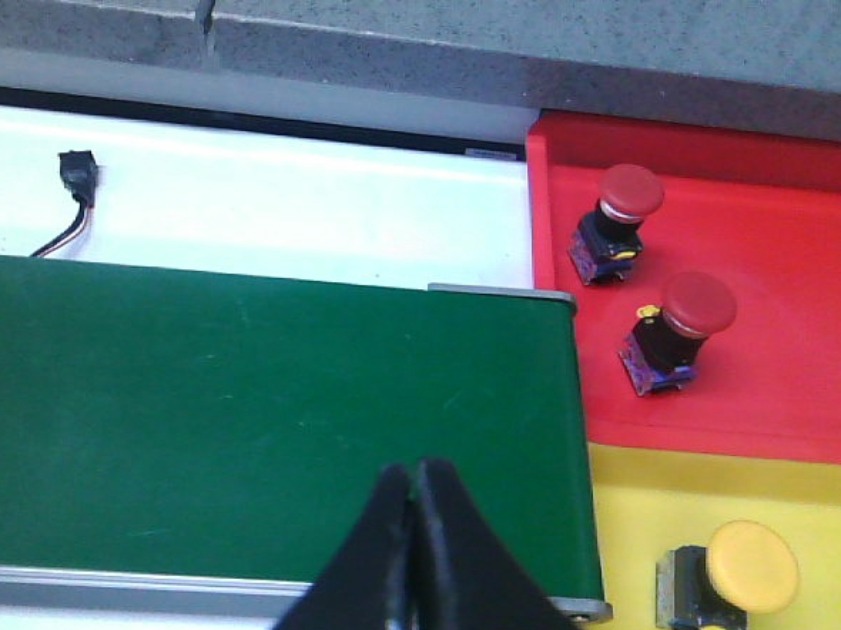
Which horizontal direction must the yellow button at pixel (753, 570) itself travel to be centred in the picture?
A) right
B) left

B

Looking at this image, if the gripper moves 0.6 meters forward, will the fingertips travel beyond the yellow tray at pixel (662, 499)?
A) No
B) Yes

B

With fingertips that can travel 1 meter in a straight line, would the gripper manage to reach the small black plug?
A) Yes
B) No

A

